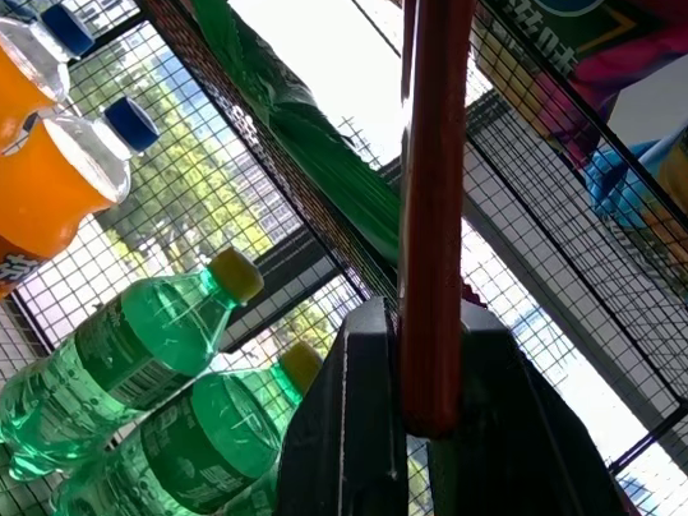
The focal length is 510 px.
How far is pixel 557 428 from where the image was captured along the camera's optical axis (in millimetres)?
63

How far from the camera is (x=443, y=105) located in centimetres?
6.1

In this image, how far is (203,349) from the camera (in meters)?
0.269

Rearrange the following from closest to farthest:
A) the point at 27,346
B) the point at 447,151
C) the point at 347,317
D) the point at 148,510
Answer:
the point at 447,151 → the point at 347,317 → the point at 148,510 → the point at 27,346

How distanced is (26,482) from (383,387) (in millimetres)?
295

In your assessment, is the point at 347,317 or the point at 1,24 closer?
the point at 347,317

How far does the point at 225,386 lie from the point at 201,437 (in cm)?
2.8

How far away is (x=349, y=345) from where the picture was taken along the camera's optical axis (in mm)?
76

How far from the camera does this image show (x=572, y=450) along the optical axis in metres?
0.061

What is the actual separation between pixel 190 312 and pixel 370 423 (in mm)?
219

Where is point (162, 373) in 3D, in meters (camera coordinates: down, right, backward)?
(0.059, -0.092, -0.257)

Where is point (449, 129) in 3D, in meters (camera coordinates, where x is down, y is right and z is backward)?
(-0.015, 0.013, -0.061)

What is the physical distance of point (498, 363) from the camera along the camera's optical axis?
0.235ft

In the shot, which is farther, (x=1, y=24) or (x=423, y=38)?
(x=1, y=24)

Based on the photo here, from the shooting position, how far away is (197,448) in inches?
9.50

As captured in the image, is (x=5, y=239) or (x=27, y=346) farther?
(x=27, y=346)

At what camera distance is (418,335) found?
0.206 ft

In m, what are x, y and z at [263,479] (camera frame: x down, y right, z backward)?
(0.125, -0.045, -0.282)

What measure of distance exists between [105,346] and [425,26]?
24.1 cm

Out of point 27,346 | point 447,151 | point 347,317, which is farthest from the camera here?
point 27,346

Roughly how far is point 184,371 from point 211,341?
0.020 meters

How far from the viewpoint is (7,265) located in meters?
0.267

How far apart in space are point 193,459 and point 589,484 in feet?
0.720
